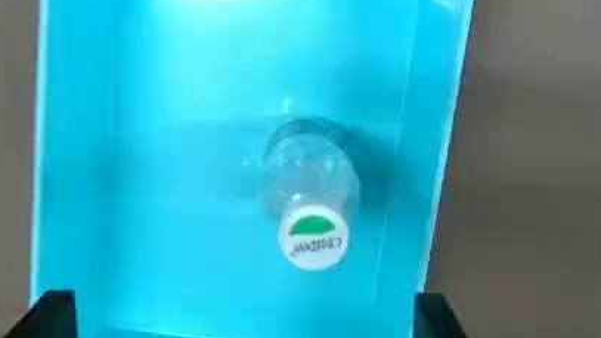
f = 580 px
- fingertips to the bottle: 13.1 centimetres
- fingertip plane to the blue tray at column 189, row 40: 27.6 centimetres
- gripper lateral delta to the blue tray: 6.2 centimetres left
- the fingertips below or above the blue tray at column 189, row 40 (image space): below
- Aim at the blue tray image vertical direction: up
